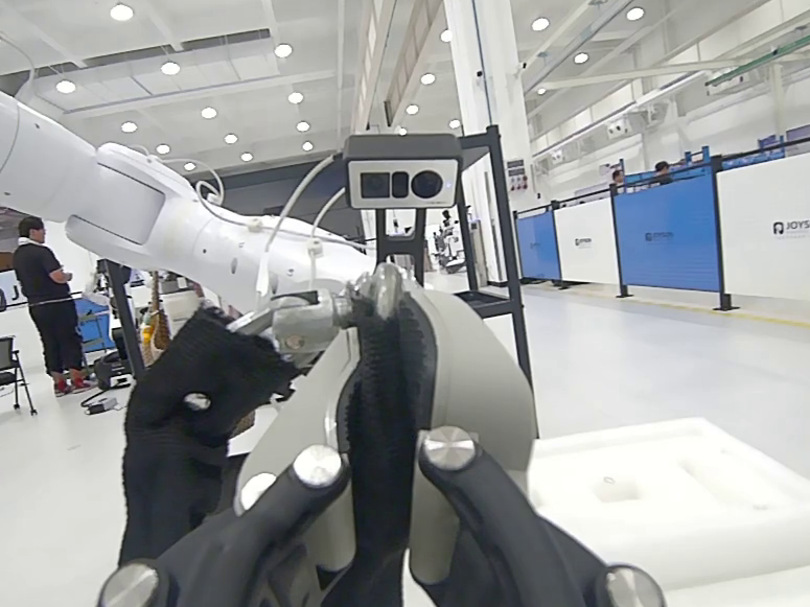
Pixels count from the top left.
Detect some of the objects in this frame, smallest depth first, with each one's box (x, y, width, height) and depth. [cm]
- blue partition panel: [616, 171, 103, 120], 404.0 cm
- white partition panel: [554, 194, 66, 90], 507.6 cm
- blue partition panel: [516, 210, 45, 71], 586.8 cm

